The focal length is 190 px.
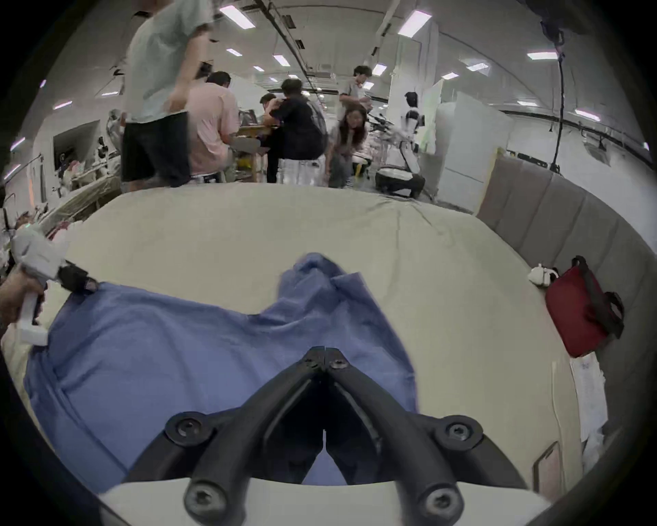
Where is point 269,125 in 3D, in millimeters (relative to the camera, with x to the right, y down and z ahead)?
(-515, -1206, 1385)

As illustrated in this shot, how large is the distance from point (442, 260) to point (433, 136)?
326.1 centimetres

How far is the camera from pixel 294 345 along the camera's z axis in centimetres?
21.4

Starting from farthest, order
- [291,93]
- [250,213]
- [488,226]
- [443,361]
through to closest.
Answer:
1. [291,93]
2. [488,226]
3. [250,213]
4. [443,361]

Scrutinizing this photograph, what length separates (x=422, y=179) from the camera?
2.359m

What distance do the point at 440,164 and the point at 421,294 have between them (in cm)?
295.2

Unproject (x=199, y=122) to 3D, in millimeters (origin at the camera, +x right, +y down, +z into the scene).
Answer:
(-786, -862, 806)

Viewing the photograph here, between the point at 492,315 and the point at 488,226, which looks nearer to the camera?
the point at 492,315

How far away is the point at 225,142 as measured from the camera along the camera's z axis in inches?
42.44

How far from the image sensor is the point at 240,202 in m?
0.550

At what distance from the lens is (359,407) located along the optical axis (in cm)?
6.2

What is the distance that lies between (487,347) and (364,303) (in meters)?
0.218

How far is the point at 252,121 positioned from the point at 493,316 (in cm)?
198.2

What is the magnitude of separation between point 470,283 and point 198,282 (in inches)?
20.41

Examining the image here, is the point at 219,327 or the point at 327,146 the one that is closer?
the point at 219,327

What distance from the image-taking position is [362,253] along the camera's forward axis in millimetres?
385

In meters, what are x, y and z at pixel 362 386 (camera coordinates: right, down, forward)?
(0.014, 0.052, 0.071)

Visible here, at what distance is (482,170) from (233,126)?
3144 mm

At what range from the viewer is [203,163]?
984mm

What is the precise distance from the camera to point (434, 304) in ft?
0.949

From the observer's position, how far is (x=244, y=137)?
1299mm

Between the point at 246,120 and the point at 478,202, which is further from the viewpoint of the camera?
the point at 246,120

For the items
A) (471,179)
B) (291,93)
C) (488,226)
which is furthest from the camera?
(471,179)
